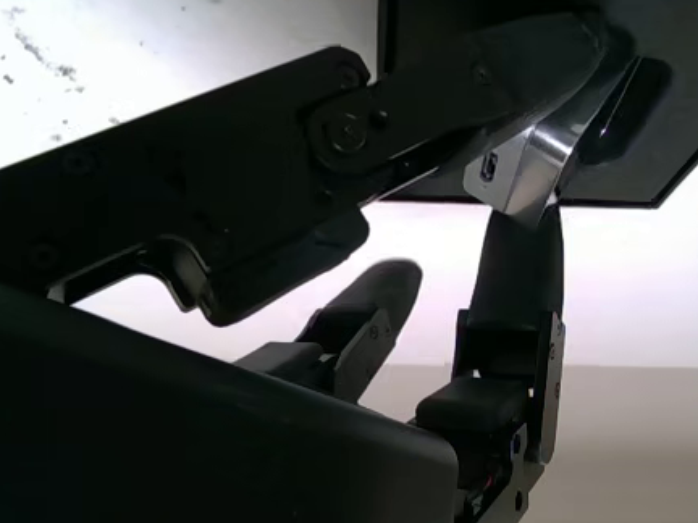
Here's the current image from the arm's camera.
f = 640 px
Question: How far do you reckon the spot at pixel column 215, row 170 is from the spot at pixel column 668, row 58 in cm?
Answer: around 9.7 cm

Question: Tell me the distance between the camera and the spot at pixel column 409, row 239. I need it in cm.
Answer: around 32.9 cm

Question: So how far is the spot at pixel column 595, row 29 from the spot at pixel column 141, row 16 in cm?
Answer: around 12.7 cm

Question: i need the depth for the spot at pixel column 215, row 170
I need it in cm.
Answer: around 8.3 cm

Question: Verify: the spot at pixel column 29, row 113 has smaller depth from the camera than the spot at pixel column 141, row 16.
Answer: no

